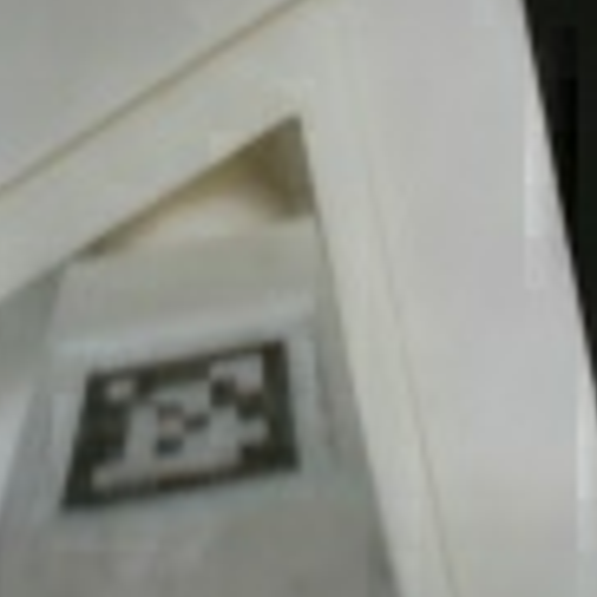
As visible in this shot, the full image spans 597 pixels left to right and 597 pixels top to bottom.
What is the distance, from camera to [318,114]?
4.83 inches

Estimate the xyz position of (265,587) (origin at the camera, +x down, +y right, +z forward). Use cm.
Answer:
(1.1, -0.2, 7.3)

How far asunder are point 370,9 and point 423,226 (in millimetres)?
16

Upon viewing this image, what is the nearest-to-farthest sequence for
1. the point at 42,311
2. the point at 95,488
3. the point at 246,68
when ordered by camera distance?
1. the point at 95,488
2. the point at 246,68
3. the point at 42,311

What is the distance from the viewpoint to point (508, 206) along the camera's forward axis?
0.414 ft

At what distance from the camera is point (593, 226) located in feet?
0.516

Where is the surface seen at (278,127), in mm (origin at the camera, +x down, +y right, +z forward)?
(-12, -2, 131)

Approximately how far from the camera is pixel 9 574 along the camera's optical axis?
76 mm

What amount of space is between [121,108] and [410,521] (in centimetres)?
4.5

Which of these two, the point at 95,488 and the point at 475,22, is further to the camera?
the point at 475,22

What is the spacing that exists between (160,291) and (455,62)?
3.8 centimetres

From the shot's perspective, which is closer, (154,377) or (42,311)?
(154,377)

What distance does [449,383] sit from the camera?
0.129 meters

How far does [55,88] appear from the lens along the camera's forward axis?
0.120 metres

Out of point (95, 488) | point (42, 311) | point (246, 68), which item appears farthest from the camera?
point (42, 311)

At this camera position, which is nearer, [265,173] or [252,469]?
[252,469]

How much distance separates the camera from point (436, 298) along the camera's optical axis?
127 mm

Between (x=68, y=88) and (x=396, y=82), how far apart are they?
0.039m

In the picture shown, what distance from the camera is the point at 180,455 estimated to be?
0.085 metres

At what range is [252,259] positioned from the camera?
12.0cm

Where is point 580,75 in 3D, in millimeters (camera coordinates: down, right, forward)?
(-18, 40, 154)
